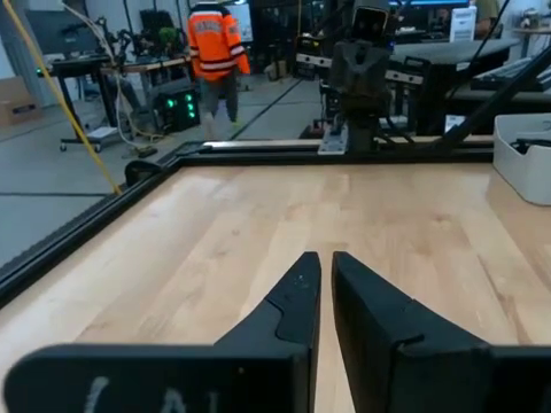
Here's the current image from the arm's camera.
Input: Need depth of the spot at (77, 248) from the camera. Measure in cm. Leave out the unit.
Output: 50
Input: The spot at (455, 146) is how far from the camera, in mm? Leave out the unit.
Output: 671
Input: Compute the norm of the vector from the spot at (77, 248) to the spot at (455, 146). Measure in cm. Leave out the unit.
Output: 64
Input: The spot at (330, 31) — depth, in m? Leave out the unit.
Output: 0.52
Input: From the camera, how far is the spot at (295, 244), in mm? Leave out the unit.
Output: 452
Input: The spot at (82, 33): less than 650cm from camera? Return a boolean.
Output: True
